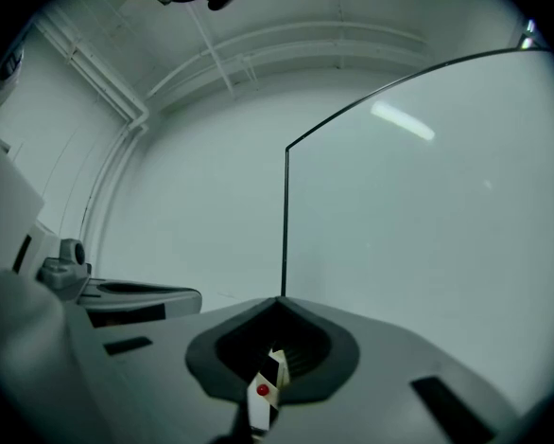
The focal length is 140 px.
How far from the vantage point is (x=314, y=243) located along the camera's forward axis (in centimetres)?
37.3

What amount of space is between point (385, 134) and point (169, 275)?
4.401 feet

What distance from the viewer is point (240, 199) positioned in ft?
2.947

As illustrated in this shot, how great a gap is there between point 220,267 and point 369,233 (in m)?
0.780

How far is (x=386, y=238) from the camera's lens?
240mm

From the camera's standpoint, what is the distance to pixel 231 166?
1.010 m

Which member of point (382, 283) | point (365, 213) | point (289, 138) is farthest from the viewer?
point (289, 138)

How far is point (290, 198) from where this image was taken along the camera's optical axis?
48.9cm

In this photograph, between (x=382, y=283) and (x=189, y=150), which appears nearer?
(x=382, y=283)

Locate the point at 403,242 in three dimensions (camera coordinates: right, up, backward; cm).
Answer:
(23.4, -3.8, -21.3)

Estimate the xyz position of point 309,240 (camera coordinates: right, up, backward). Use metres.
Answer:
(0.090, -0.052, -0.387)

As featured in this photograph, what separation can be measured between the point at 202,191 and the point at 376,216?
3.557 feet

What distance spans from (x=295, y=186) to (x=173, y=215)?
3.409 ft

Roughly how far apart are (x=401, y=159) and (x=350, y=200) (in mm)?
148

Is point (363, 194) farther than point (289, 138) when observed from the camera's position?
No

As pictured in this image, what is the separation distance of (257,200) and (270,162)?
0.296 metres

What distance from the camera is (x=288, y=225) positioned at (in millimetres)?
465

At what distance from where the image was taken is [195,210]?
962mm

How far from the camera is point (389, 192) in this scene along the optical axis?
0.249 metres

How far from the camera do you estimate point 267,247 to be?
763 mm

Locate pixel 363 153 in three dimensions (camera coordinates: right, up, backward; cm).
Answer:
(21.8, 17.3, -30.9)

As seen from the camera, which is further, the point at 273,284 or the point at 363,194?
the point at 273,284

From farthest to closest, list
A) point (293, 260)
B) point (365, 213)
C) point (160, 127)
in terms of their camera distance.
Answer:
point (160, 127) > point (293, 260) > point (365, 213)
